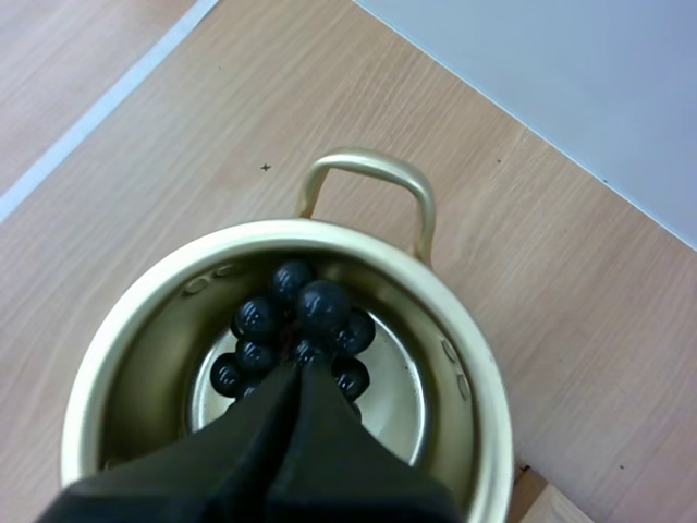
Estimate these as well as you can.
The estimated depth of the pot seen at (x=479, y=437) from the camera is 6 inches.
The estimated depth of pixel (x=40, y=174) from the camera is 10 inches.
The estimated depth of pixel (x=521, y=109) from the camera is 10 inches.
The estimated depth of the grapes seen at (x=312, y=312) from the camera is 6 inches.
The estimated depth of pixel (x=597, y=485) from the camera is 8 inches.
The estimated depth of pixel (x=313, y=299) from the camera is 6 inches.
